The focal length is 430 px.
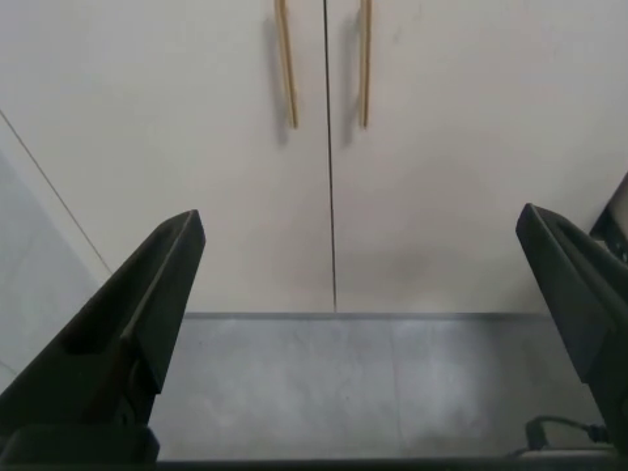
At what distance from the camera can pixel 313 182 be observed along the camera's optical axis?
567 mm

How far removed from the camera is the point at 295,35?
0.423 meters

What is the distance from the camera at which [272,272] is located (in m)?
0.723

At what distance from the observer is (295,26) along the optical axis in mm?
416

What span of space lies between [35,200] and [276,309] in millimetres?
425

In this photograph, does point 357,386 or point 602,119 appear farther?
point 357,386

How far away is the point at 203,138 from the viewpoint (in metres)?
0.521

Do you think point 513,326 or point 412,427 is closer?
point 412,427

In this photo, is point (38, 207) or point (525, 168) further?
point (38, 207)

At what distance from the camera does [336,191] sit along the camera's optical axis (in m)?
0.577

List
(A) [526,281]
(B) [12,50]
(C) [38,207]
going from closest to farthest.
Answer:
1. (B) [12,50]
2. (C) [38,207]
3. (A) [526,281]

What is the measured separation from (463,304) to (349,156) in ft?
1.339

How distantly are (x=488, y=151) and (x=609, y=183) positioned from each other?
0.186 m

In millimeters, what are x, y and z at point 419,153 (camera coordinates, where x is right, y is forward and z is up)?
(131, 524, 102)

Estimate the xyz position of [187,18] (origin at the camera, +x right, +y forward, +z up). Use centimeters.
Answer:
(-12.3, 41.7, 21.1)

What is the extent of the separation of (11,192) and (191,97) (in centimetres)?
30.0

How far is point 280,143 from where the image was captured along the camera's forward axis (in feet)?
1.713

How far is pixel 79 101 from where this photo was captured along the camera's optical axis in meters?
0.493

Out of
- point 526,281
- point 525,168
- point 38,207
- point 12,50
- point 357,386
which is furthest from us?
point 357,386

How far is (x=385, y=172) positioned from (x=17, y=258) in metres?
0.514

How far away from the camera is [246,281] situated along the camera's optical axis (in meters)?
0.750

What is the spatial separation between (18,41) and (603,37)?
0.594 metres

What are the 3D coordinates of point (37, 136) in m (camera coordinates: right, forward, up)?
(-0.344, 0.535, 0.123)
